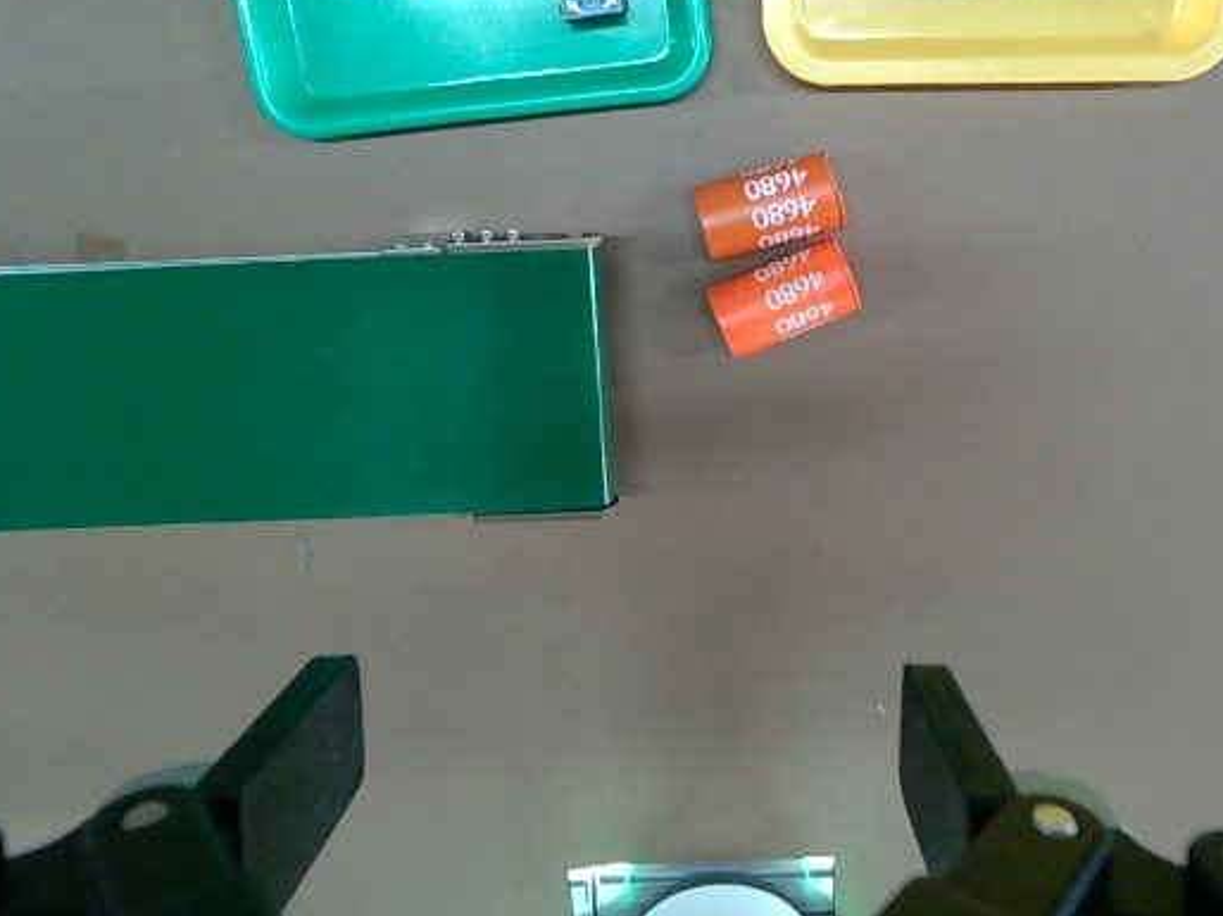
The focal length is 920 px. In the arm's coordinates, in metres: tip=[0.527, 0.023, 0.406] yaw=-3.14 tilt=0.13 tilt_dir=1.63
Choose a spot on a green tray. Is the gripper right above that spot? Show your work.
Green tray: at (448, 39)
Spot straight below the gripper: (670, 287)
Gap right in the image ~ -0.124 m
Gap up in the image ~ 0.146 m
Image right, in the arm's axes = (cos(yaw), sin(yaw)) = (cos(-3.14), sin(-3.14)) = (-1.000, -0.002)
Image up, in the arm's axes = (-sin(yaw), cos(yaw)) = (0.002, -1.000)
Move = gap right * image right + gap up * image up = -0.124 * (-1.000, -0.002) + 0.146 * (0.002, -1.000) = (0.124, -0.146) m
Goal = tip + move = (0.527, 0.023) + (0.124, -0.146) = (0.651, -0.123) m
Length of the move = sqrt(0.124**2 + (-0.146)**2) = 0.192 m
Lined up (within 0.02 m)? 0.192 >= 0.02, so no
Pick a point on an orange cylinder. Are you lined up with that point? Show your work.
Orange cylinder: at (786, 203)
Spot straight below the gripper: (670, 287)
Gap right in the image ~ 0.066 m
Gap up in the image ~ 0.053 m
Image right, in the arm's axes = (cos(yaw), sin(yaw)) = (cos(-3.14), sin(-3.14)) = (-1.000, -0.002)
Image up, in the arm's axes = (-sin(yaw), cos(yaw)) = (0.002, -1.000)
Move = gap right * image right + gap up * image up = 0.066 * (-1.000, -0.002) + 0.053 * (0.002, -1.000) = (-0.066, -0.053) m
Goal = tip + move = (0.527, 0.023) + (-0.066, -0.053) = (0.461, -0.030) m
Length of the move = sqrt((-0.066)**2 + (-0.053)**2) = 0.085 m
Lined up (within 0.02 m)? 0.085 >= 0.02, so no
